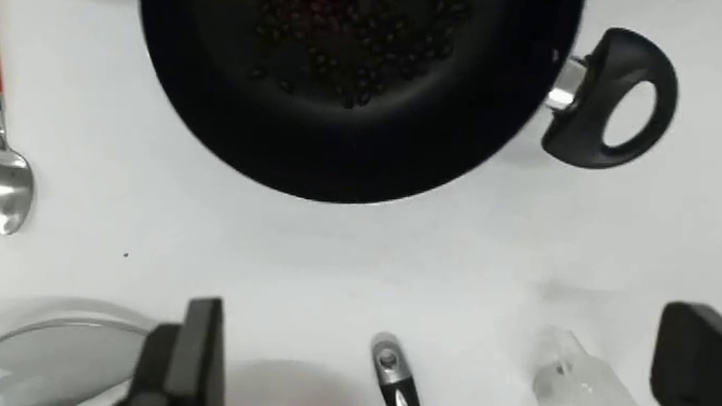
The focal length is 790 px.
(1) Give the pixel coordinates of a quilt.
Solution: I can't answer that: there isn't a quilt in the photo.
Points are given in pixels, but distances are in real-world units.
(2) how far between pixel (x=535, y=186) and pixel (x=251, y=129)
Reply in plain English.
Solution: As the crow flies, pixel (x=535, y=186) to pixel (x=251, y=129) is 215 millimeters.
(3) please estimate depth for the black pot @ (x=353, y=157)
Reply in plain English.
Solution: The distance from the camera to the black pot @ (x=353, y=157) comes out to 521 millimeters.
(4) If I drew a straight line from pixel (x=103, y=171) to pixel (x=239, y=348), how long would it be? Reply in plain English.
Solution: The straight-line distance between pixel (x=103, y=171) and pixel (x=239, y=348) is 187 millimeters.
